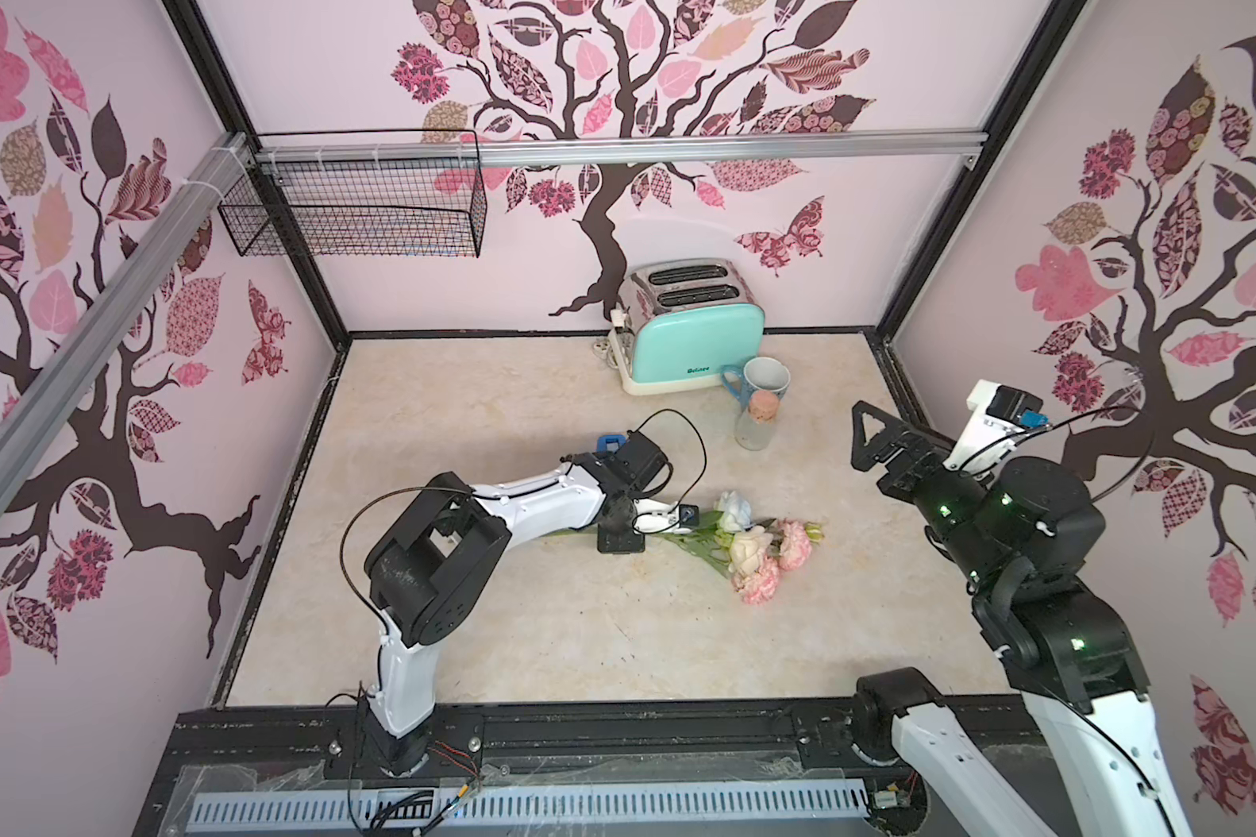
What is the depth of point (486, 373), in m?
1.173
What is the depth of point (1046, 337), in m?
0.851
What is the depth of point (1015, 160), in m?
0.921
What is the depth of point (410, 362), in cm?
119.2
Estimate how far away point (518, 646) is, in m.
0.840
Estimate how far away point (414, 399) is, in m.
1.123
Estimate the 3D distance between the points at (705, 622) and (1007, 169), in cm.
87.4
